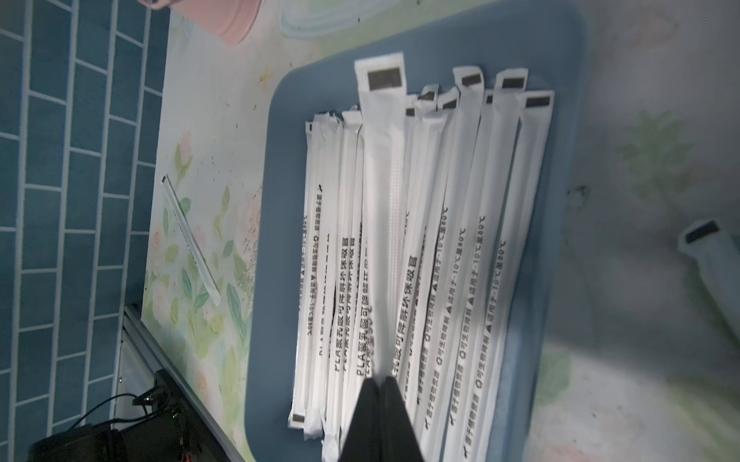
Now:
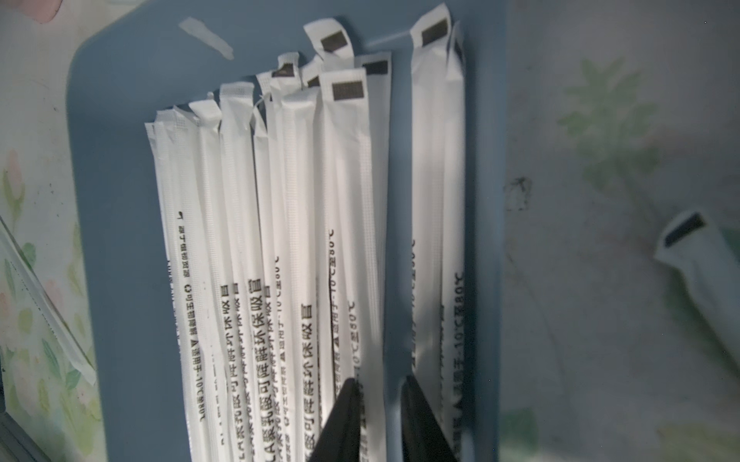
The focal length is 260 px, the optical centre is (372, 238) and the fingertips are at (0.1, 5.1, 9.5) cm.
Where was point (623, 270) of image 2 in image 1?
[653, 256]
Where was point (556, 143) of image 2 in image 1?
[613, 164]
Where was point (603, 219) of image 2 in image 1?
[642, 220]
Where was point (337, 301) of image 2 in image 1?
[440, 258]
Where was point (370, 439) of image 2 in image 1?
[446, 354]
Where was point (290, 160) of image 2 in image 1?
[420, 157]
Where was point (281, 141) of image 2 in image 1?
[416, 144]
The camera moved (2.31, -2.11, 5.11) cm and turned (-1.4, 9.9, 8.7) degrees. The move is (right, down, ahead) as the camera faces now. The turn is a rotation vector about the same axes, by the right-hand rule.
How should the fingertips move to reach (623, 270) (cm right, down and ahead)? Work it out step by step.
Match in image 1: (653, 256)
Lens distortion: small
Corrected for the turn = (653, 256) rotated by (1.4, -9.9, -8.7) degrees = (570, 214)
Parallax in y = 214 − 270 = -56 px
Pixels from centre = 214 − 238 = -24 px
Depth = (focal length × move down − pixels from centre × move ahead) ÷ parallax = (260 × (-2.11) − (-24) × 5.11) ÷ (-56) = (-548.6 − (-122.64)) ÷ (-56) = -425.96 ÷ (-56) = 7.6 cm
Right of the camera = (x − centre x) × depth ÷ focal length = (623 − 372) × 7.6 ÷ 260 = 7.3 cm
Down from the camera = (y − centre y) × depth ÷ focal length = (270 − 238) × 7.6 ÷ 260 = 0.9 cm
From the fingertips = (right, down, depth) − fingertips = (7.3, 0.9, 7.6) − (0.1, 5.1, 9.5) = (7.2, -4.2, -1.9) cm
Would the fingertips close on that exact spot? no
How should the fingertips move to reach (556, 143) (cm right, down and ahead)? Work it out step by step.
Match in image 1: (613, 164)
Lens distortion: small
Corrected for the turn = (613, 164) rotated by (1.4, -9.9, -8.7) degrees = (530, 138)
Parallax in x = 530 − 556 = -26 px
Pixels from centre = 530 − 372 = 158 px
Depth = (focal length × move right − pixels from centre × move ahead) ÷ parallax = (260 × 2.31 − 158 × 5.11) ÷ (-26) = (600.6 − 807.38) ÷ (-26) = -206.78 ÷ (-26) = 8.0 cm
Right of the camera ≈ 5.7 cm
Down from the camera ≈ -2.7 cm
From the fingertips = (right, down, depth) − fingertips = (5.7, -2.7, 8.0) − (0.1, 5.1, 9.5) = (5.6, -7.8, -1.5) cm
Would the fingertips close on that exact spot? no
